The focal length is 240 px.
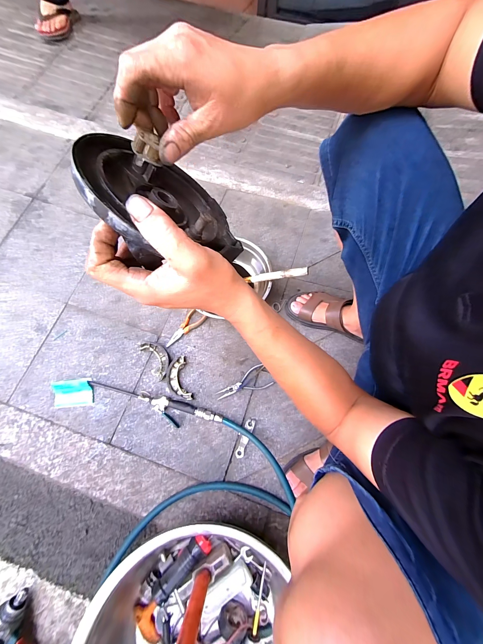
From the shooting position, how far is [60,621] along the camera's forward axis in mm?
500

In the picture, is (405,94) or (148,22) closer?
(405,94)

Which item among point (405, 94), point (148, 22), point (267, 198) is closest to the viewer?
point (405, 94)

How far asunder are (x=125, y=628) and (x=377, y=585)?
628mm

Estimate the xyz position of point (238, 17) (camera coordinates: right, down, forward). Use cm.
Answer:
(-1.5, -153.0, 122.8)

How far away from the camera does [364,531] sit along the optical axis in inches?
8.55

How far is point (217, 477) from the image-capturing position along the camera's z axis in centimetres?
59.0

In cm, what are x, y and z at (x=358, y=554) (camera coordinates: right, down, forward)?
(9.4, 18.7, 19.6)

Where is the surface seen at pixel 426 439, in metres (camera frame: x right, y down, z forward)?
(0.153, 0.097, 0.202)

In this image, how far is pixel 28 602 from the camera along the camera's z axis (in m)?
0.497

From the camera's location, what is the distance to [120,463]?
0.604 m

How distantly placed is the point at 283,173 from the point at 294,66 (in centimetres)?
72.6

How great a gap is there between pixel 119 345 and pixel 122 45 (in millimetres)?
1347

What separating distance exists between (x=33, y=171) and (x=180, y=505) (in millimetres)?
1148

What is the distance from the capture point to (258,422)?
62.6 cm

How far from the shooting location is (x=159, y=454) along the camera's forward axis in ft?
1.990

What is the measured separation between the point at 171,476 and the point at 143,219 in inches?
24.34

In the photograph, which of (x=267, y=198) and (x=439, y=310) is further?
(x=267, y=198)

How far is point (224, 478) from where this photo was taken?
58.8 centimetres

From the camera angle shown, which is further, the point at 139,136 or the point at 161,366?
the point at 161,366

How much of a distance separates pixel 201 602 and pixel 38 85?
168.4 centimetres

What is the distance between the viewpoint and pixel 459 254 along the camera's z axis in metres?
0.238

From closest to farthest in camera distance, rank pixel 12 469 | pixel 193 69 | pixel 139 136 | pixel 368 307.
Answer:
pixel 193 69 < pixel 139 136 < pixel 368 307 < pixel 12 469
